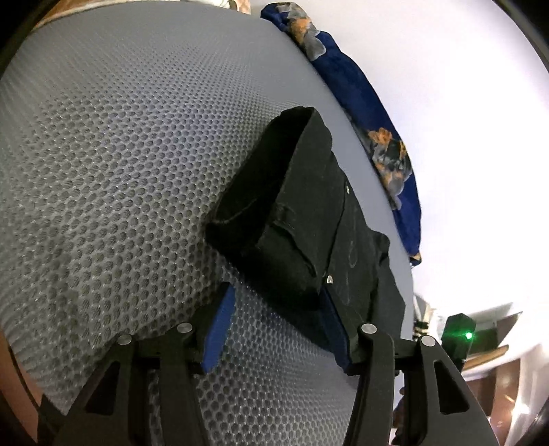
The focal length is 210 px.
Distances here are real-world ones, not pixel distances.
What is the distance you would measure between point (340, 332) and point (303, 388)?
145mm

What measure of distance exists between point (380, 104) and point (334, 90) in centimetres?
13.9

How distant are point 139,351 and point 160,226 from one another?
0.236 feet

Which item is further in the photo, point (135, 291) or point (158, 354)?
point (135, 291)

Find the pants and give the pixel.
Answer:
[302,219]

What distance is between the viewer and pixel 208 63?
16.3 centimetres

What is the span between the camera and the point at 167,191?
0.12m

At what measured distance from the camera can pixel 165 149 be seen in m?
0.12

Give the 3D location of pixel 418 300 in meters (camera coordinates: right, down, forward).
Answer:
(0.837, 0.394, 0.972)

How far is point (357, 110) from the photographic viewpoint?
0.48 meters

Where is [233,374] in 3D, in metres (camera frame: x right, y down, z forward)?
(-0.028, 0.099, 0.122)

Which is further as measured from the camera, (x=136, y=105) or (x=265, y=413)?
(x=265, y=413)

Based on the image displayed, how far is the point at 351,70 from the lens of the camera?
1.363 ft

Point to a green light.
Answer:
[469,336]

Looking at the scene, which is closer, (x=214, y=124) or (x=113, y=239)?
(x=113, y=239)

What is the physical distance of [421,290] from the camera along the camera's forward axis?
973 mm

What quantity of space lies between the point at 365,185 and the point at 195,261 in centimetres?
43.1

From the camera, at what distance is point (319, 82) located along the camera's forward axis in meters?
0.41

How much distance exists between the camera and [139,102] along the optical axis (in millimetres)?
107
